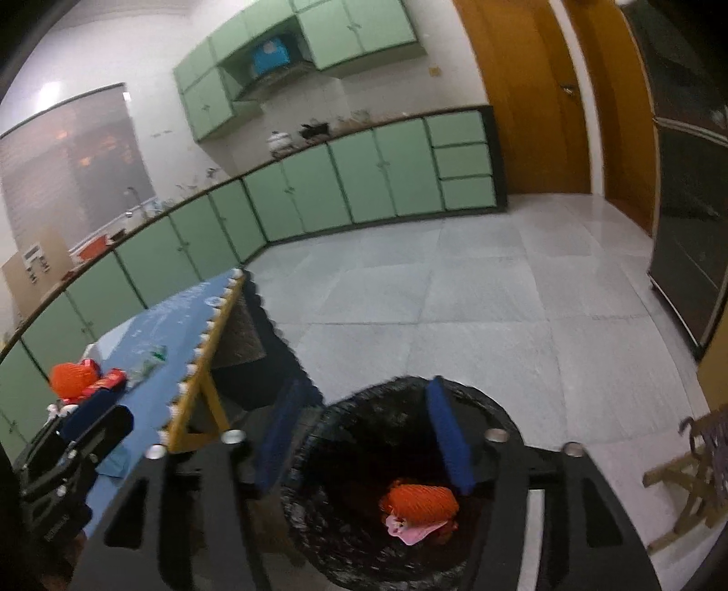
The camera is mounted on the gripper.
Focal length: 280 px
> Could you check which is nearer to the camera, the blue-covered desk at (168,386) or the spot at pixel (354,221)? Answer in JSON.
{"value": "blue-covered desk at (168,386)"}
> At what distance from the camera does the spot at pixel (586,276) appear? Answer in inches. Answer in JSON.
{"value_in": 37.4}
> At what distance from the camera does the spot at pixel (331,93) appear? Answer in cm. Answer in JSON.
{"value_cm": 195.8}
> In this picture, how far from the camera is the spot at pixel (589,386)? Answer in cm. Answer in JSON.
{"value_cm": 58.7}
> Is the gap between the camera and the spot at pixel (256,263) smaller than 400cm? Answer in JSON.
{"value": true}
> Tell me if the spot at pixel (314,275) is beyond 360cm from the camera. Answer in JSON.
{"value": false}
